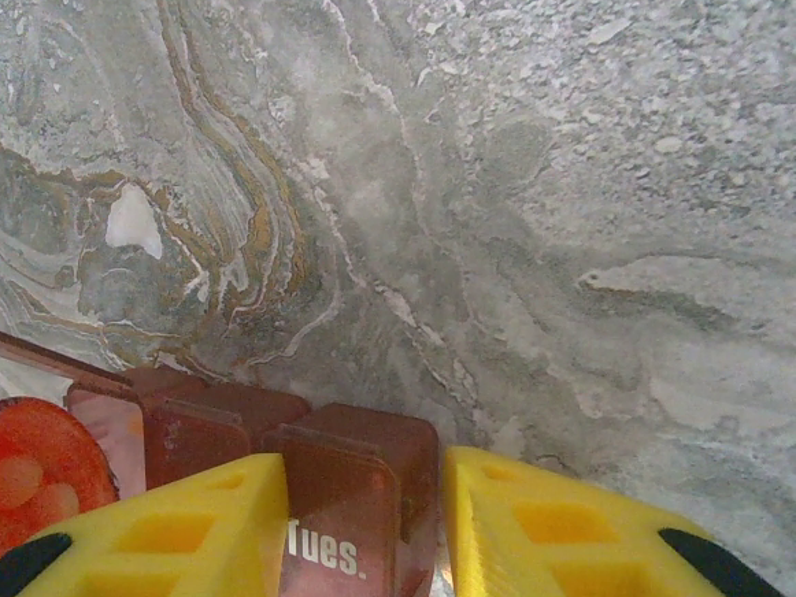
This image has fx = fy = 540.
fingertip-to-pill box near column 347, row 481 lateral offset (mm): left by 3
